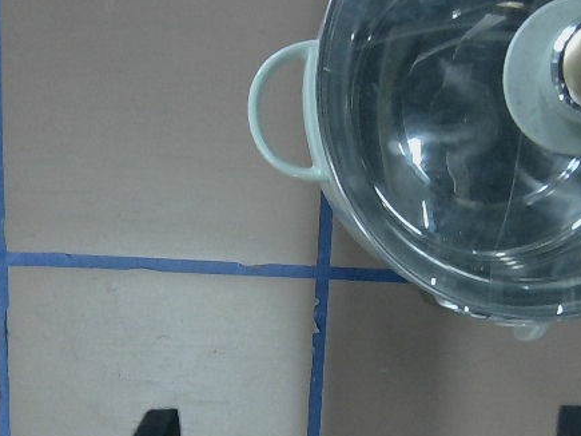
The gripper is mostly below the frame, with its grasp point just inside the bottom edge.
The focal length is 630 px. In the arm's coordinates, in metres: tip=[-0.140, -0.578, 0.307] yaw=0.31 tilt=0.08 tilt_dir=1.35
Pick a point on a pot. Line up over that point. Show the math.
Pot: at (522, 114)
Spot straight below the gripper: (330, 268)
Offset right in the picture ≈ 0.084 m
Offset up in the picture ≈ 0.092 m
Picture right, in the arm's axes = (cos(yaw), sin(yaw)) = (cos(0.31), sin(0.31)) = (0.952, 0.305)
Picture up, in the arm's axes = (-sin(yaw), cos(yaw)) = (-0.305, 0.952)
Move = offset right × picture right + offset up × picture up = 0.084 × (0.952, 0.305) + 0.092 × (-0.305, 0.952) = (0.052, 0.113) m
New position = tip + move = (-0.140, -0.578) + (0.052, 0.113) = (-0.088, -0.465) m
Distance to move = √(0.052² + 0.113²) = 0.124 m
Lined up before moving (within 0.02 m)? 0.124 ≥ 0.02, so no
